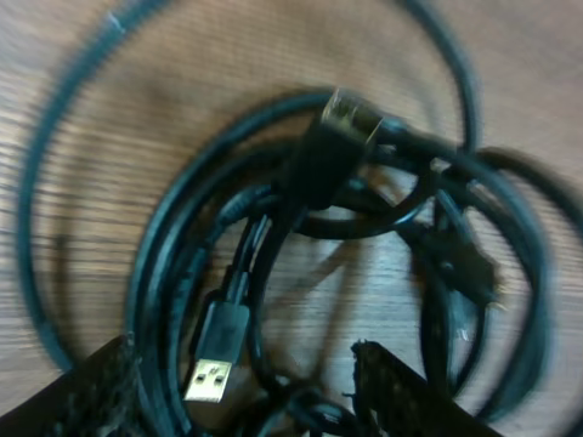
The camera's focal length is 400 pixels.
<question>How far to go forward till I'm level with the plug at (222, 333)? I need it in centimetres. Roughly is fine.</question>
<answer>2 centimetres.</answer>
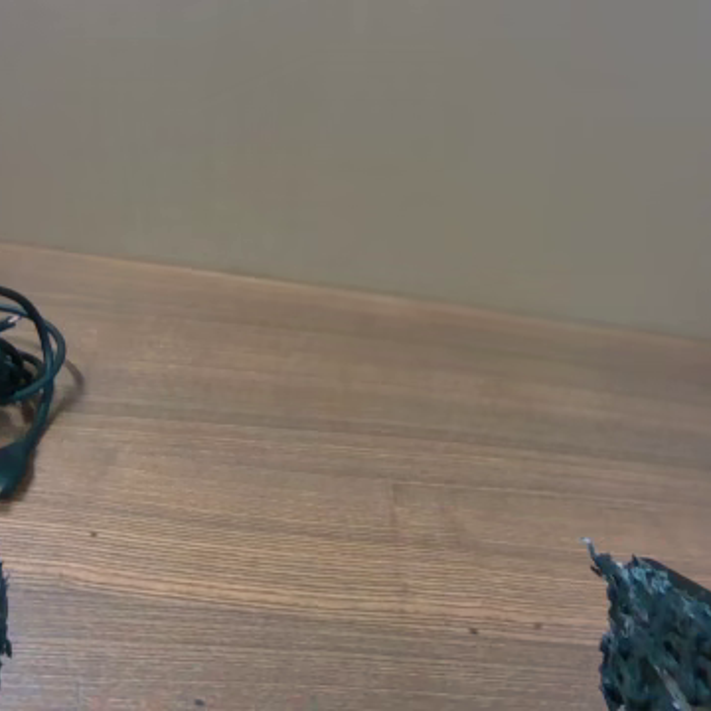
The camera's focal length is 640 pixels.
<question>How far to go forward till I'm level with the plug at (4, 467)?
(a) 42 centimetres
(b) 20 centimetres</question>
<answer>(b) 20 centimetres</answer>
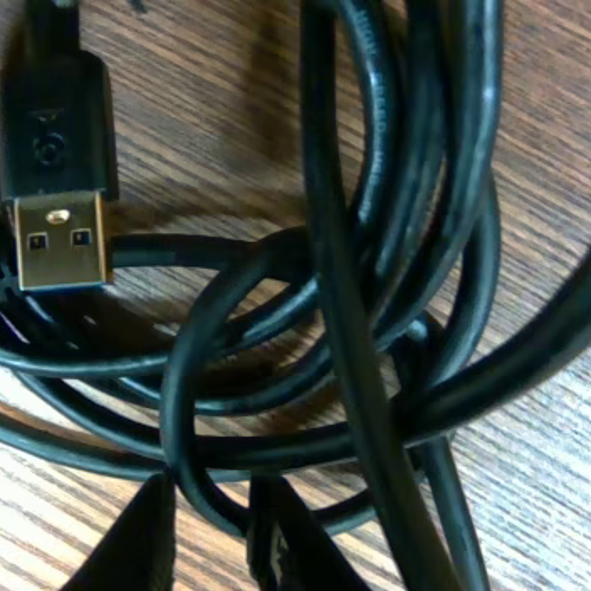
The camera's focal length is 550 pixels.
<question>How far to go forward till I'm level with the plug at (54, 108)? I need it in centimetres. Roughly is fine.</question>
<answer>3 centimetres.</answer>
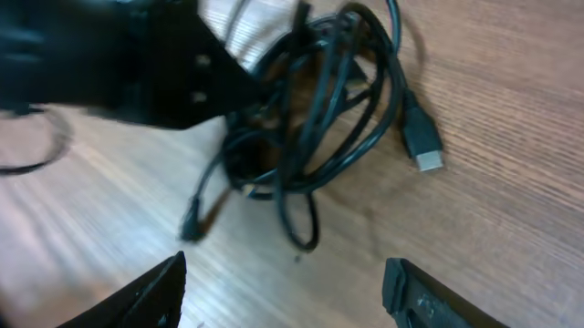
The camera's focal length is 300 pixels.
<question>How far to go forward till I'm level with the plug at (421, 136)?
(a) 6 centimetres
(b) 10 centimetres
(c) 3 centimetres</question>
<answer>(b) 10 centimetres</answer>
